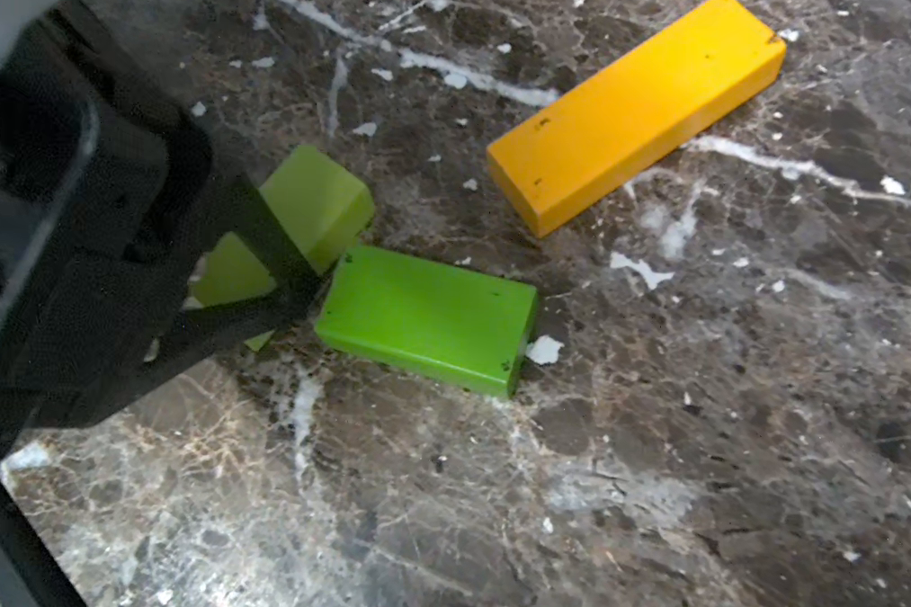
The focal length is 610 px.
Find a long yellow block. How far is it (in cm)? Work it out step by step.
Pixel: (703, 66)
Opposite edges: (508, 197), (764, 24)
Apparent size = √((764 − 508)² + (197 − 24)²) = 309 px
Real size ≈ 9.3 cm
Depth = focal length × real size ÷ apparent size = 610 × 9.3 ÷ 309 = 18.4 cm
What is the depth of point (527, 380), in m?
0.18
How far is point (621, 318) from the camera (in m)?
0.18
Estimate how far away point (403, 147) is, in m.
0.21
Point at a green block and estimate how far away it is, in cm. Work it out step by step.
Pixel: (427, 317)
Opposite edges: (331, 289), (524, 344)
Apparent size = √((524 − 331)² + (344 − 289)²) = 201 px
Real size ≈ 6.0 cm
Depth = focal length × real size ÷ apparent size = 610 × 6.0 ÷ 201 = 18.2 cm
